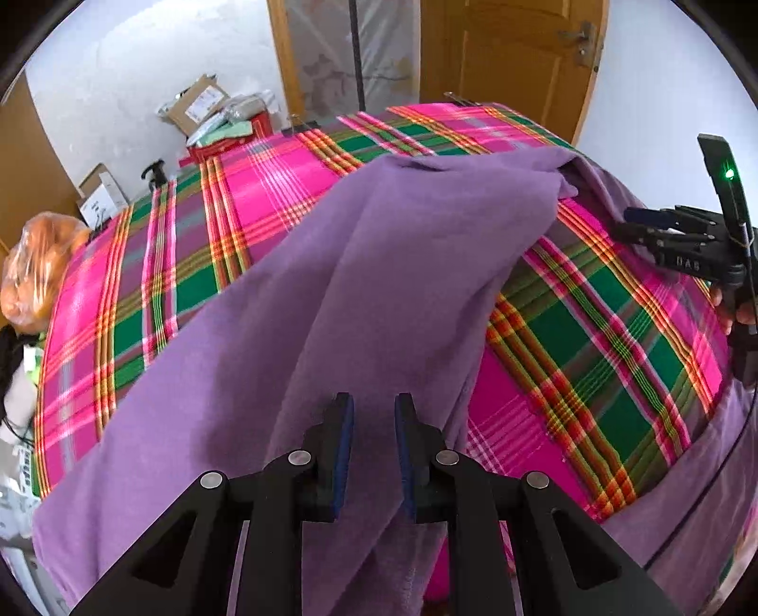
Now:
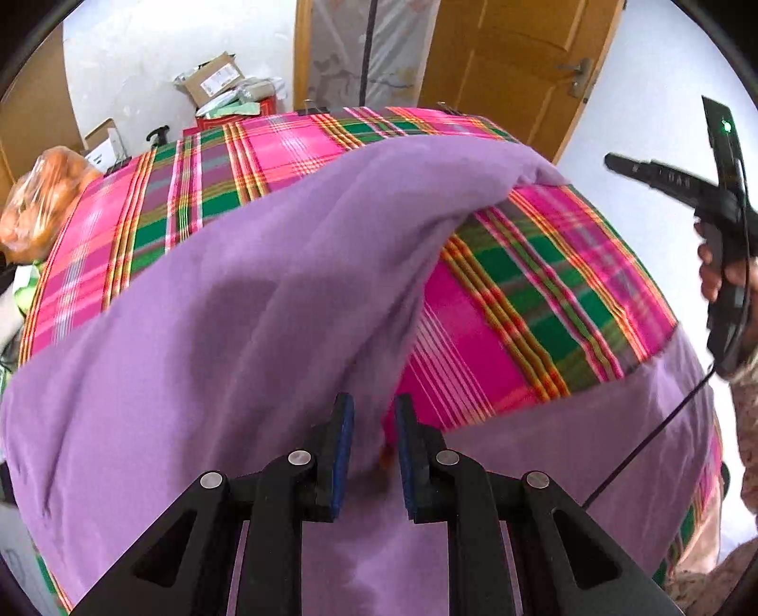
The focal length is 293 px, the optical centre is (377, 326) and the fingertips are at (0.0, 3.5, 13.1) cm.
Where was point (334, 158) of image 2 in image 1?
[329, 193]
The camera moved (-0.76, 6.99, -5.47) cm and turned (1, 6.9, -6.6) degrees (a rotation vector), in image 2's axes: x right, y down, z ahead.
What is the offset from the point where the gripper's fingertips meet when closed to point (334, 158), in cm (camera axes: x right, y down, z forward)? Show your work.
Match in image 1: (329, 193)
Lens distortion: too large to triangulate
Depth ≈ 27.8 cm
Right of the camera ≈ -4.6 cm
Down from the camera ≈ -18.2 cm
From the fingertips = (right, down, depth) − fingertips = (-4.6, -18.2, 27.8) − (0.0, 3.5, 13.1) = (-4.6, -21.7, 14.7) cm
Between the fingers? no
